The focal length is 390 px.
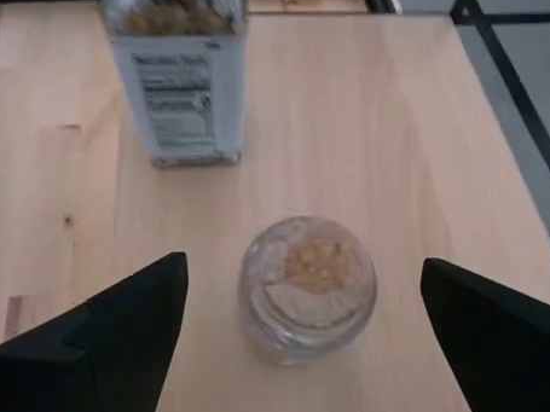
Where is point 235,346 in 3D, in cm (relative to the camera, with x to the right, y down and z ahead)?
(-1.5, 5.4, 15.0)

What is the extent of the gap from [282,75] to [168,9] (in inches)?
4.42

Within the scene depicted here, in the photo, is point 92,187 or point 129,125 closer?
point 129,125

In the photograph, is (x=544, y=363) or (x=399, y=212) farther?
(x=399, y=212)

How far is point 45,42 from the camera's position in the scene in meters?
0.40

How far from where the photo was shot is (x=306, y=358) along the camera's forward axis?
0.490ft

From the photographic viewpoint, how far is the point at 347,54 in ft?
0.73

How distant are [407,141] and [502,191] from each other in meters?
0.05

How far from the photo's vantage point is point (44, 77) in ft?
1.25

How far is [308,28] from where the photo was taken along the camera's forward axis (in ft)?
0.76

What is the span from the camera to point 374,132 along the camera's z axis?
0.660 feet

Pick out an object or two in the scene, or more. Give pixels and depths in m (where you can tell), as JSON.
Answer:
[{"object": "small clear-brownish jar", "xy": [307, 286]}, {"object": "white-lidded jar", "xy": [175, 75], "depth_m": 0.126}]

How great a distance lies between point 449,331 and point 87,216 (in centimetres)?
30.4

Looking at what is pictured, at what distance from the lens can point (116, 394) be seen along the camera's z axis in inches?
2.66

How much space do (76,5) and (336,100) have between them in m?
0.38

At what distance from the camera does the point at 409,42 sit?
23.3 cm

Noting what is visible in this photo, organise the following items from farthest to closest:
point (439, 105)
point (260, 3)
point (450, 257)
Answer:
point (260, 3) → point (439, 105) → point (450, 257)

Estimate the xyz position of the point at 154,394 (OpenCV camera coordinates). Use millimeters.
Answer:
(-26, 41, 85)
